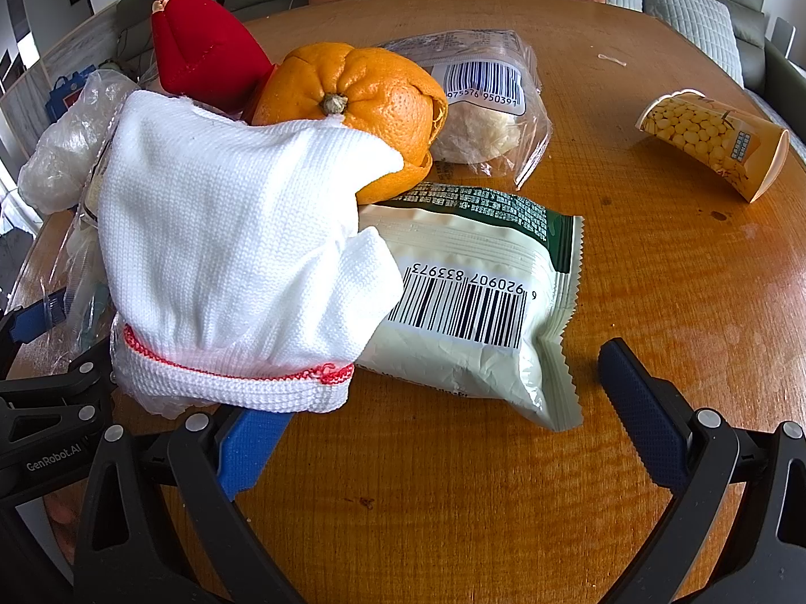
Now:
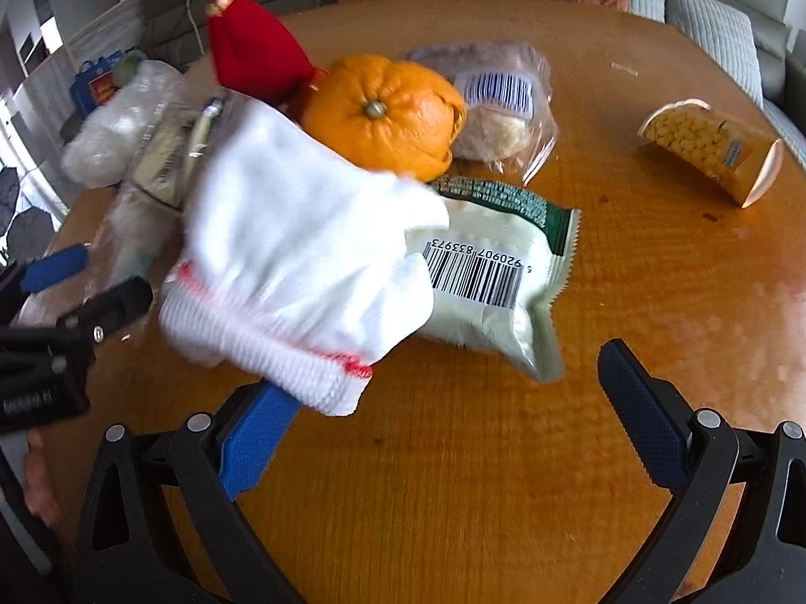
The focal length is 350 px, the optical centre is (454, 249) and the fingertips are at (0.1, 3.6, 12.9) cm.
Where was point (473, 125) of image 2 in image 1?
[455, 122]
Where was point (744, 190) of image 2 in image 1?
[753, 184]
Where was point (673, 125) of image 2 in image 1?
[673, 116]
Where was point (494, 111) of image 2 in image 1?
[479, 106]
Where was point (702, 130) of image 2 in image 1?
[705, 122]
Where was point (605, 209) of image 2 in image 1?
[608, 213]
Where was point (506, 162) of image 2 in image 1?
[494, 164]
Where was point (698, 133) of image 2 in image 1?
[701, 125]
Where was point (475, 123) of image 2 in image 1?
[457, 120]
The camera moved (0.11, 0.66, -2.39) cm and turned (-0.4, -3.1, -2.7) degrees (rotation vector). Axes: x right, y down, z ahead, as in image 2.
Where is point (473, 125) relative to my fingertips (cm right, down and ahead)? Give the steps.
Match in image 1: (455, 122)
Lens distortion: small
Corrected for the turn = (455, 122) rotated by (0.4, 3.1, 2.7) degrees = (480, 120)
Disparity in x = 480 − 473 = 7 px, too small to triangulate
Depth ≈ 15.8 cm
Right of the camera ≈ 0.9 cm
Down from the camera ≈ -5.9 cm
From the fingertips = (right, down, depth) − fingertips = (0.9, -5.9, 15.8) − (0.1, 3.6, 12.9) = (0.8, -9.5, 2.9) cm
Between the fingers? no
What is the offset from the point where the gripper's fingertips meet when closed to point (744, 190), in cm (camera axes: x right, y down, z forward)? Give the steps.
Match in image 1: (753, 184)
Lens distortion: too large to triangulate
Depth ≈ 16.0 cm
Right of the camera ≈ 18.1 cm
Down from the camera ≈ -3.7 cm
From the fingertips = (right, down, depth) − fingertips = (18.1, -3.7, 16.0) − (0.1, 3.6, 12.9) = (18.0, -7.3, 3.1) cm
Between the fingers? no
